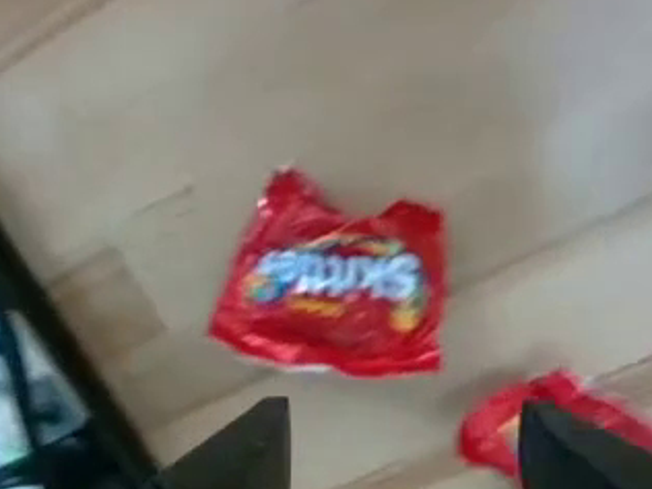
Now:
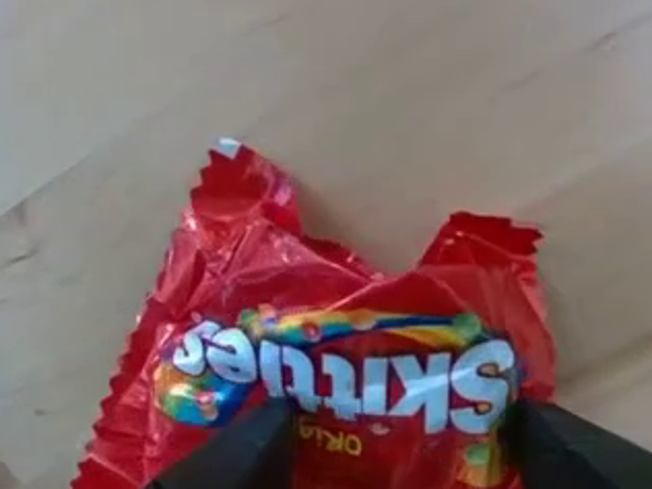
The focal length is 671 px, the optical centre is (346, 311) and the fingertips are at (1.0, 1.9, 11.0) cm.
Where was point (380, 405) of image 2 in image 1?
[352, 284]
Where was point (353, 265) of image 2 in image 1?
[345, 218]
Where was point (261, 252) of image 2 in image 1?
[299, 214]
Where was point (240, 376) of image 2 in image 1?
[288, 275]
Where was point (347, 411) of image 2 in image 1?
[337, 287]
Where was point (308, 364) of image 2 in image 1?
[320, 264]
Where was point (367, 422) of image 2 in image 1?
[346, 293]
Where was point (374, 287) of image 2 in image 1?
[354, 228]
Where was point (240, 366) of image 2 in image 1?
[289, 269]
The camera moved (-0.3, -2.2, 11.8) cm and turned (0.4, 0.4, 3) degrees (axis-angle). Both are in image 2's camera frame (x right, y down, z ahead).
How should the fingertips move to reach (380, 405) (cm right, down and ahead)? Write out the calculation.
Match in image 1: (352, 284)
Lens distortion: small
Without the rotation = (352, 284) rotated by (-0.4, -0.4, -3) degrees = (346, 289)
Shift in y = 289 - 405 = -116 px
Pixels from centre = 289 - 311 = -22 px
Depth = (focal length * move down - pixels from centre * move ahead) / shift = (671 * (-2.2) - (-22) * 11.8) / (-116) = (-1476.2 - (-259.6)) / (-116) = -1216.6 / (-116) = 10.5 cm
Right of the camera = (x - centre x) * depth / focal length = (380 - 346) * 10.5 / 671 = 0.5 cm
Down from the camera = (y - centre y) * depth / focal length = (405 - 311) * 10.5 / 671 = 1.5 cm
Offset = (right, down, depth) - fingertips = (0.5, 1.5, 10.5) - (1.0, 1.9, 11.0) = (-0.5, -0.4, -0.5) cm
Between the fingers? yes
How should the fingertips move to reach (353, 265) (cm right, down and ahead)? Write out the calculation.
Match in image 1: (345, 218)
Lens distortion: small
Without the rotation = (345, 218) rotated by (-0.4, -0.4, -3) degrees = (336, 223)
Shift in y = 223 - 265 = -42 px
Pixels from centre = 223 - 311 = -88 px
Depth = (focal length * move down - pixels from centre * move ahead) / shift = (671 * (-2.2) - (-88) * 11.8) / (-42) = (-1476.2 - (-1038.4)) / (-42) = -437.8 / (-42) = 10.4 cm
Right of the camera = (x - centre x) * depth / focal length = (353 - 346) * 10.4 / 671 = 0.1 cm
Down from the camera = (y - centre y) * depth / focal length = (265 - 311) * 10.4 / 671 = -0.7 cm
Offset = (right, down, depth) - fingertips = (0.1, -0.7, 10.4) - (1.0, 1.9, 11.0) = (-0.9, -2.6, -0.6) cm
Between the fingers? no
